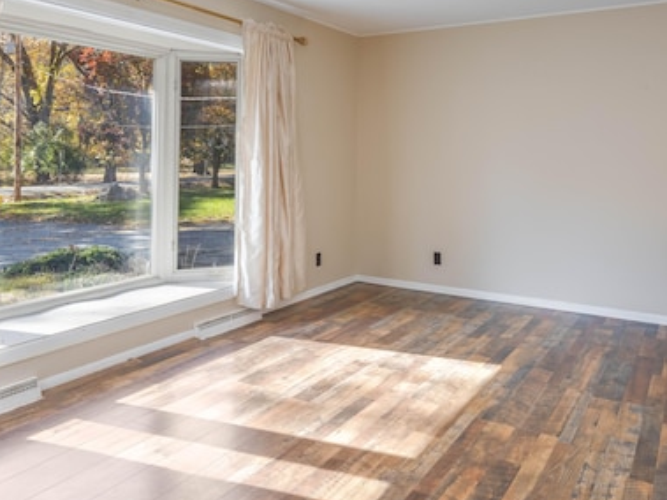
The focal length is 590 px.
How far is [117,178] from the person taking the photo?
4.27 meters

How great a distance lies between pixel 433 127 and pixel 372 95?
2.35ft

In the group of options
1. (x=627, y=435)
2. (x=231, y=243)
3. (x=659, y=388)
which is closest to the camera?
(x=627, y=435)

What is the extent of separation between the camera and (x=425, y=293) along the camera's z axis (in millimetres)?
5412

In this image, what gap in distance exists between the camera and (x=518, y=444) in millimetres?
2478

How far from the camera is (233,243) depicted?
4720 millimetres

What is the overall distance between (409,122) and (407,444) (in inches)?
140

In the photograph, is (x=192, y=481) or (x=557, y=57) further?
(x=557, y=57)

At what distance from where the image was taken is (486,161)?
5.02 metres

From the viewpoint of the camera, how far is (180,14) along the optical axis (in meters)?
3.83

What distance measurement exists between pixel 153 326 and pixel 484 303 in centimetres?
269

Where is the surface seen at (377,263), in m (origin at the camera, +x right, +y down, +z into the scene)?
(0.44, 0.13, 5.74)

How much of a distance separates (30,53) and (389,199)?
3101 millimetres

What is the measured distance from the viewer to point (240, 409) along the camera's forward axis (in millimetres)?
2915

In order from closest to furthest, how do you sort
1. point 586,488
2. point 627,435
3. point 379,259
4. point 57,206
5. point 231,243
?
point 586,488, point 627,435, point 57,206, point 231,243, point 379,259

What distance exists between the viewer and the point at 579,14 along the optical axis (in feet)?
14.6

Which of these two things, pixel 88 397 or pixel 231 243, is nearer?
pixel 88 397

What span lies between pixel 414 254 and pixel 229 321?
1.99 metres

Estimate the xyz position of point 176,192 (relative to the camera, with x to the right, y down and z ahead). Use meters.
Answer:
(-1.16, -0.42, 4.51)

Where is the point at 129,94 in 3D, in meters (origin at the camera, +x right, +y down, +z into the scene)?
(-1.41, -1.08, 4.24)

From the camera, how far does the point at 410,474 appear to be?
7.44 ft

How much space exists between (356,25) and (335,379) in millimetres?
3278

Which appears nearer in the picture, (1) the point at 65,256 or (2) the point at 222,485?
(2) the point at 222,485
